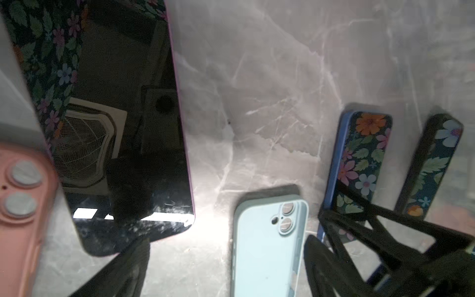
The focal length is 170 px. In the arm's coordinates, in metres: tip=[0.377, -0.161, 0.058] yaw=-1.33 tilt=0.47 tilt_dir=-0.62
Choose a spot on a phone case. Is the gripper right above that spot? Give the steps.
Phone case: pixel (363, 134)
Where the gripper would land: (205, 207)
Error right in the image ≈ 0.168 m
Error up in the image ≈ 0.052 m
Image right, in the arm's axes = (cos(yaw), sin(yaw)) = (cos(-1.33), sin(-1.33)) = (0.238, -0.971)
Image up, in the arm's axes = (-sin(yaw), cos(yaw)) = (0.971, 0.238)
Move = error right × image right + error up × image up = 0.168 × (0.238, -0.971) + 0.052 × (0.971, 0.238) = (0.090, -0.151) m
New position = tip + move = (0.377, -0.161) + (0.090, -0.151) = (0.467, -0.312) m
Distance to move = √(0.090² + (-0.151)²) = 0.176 m
Lined up (within 0.02 m)? 0.176 ≥ 0.02, so no
